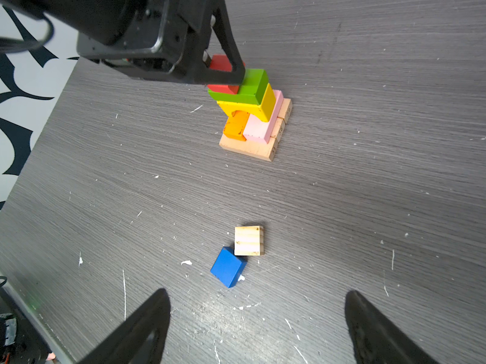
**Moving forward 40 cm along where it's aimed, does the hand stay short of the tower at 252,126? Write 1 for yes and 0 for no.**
0

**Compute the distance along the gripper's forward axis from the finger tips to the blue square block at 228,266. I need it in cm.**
10 cm

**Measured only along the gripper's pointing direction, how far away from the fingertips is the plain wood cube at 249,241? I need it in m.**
0.11 m

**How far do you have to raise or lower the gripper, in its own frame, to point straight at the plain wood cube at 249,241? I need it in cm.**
7 cm down

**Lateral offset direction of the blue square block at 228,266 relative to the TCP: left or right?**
Left

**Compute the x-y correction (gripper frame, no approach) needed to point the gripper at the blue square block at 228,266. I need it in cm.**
3 cm left, 9 cm down

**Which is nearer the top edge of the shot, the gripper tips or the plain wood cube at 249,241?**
The plain wood cube at 249,241

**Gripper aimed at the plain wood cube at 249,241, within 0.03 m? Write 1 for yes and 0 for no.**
0

